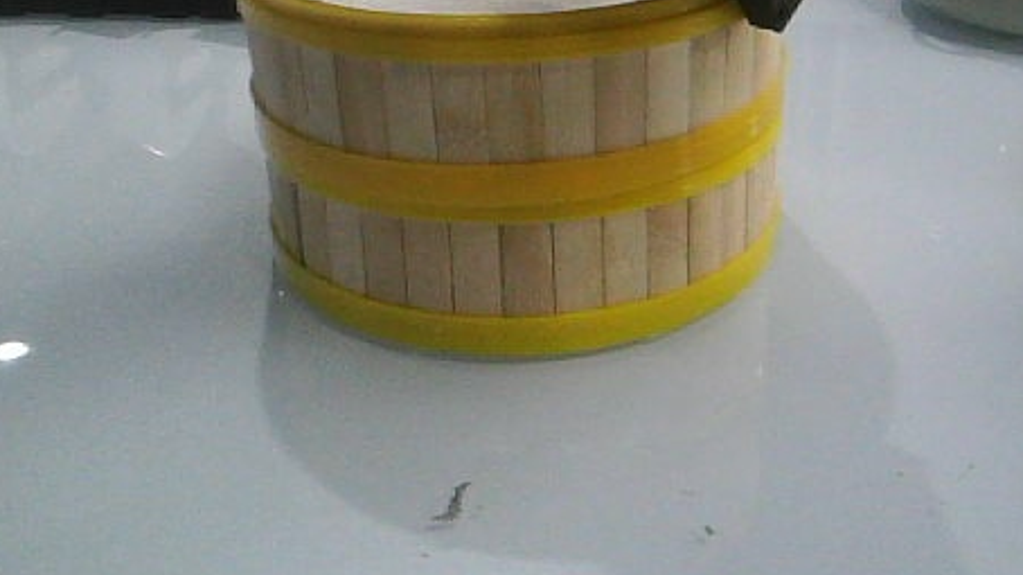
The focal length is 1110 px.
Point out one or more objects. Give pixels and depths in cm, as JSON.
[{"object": "bamboo steamer tray yellow rim", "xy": [499, 39], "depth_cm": 35.1}]
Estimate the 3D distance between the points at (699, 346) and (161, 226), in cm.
25.6
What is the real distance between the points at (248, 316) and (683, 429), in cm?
17.9
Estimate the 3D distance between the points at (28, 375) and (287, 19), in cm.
16.1
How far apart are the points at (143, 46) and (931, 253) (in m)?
0.534
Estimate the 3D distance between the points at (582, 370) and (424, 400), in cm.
5.7
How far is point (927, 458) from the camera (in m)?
0.356
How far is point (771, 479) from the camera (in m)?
0.347
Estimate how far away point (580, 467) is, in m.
0.353
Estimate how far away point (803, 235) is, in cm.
48.9
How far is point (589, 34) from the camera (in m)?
0.354
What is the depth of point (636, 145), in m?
0.375
